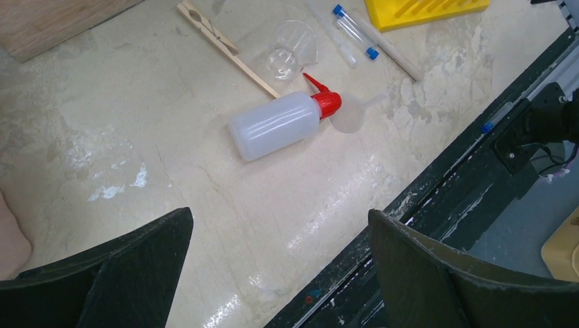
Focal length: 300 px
If a horizontal line swept up the image from its bottom edge, which would it touch first, the red cap at [328, 99] or the wooden stick at [194, 16]?
Answer:
the red cap
Scanning the picture right to left like Arabic text, which would you reach first, the wooden stick at [194, 16] or the red cap at [328, 99]?
Answer:
the red cap
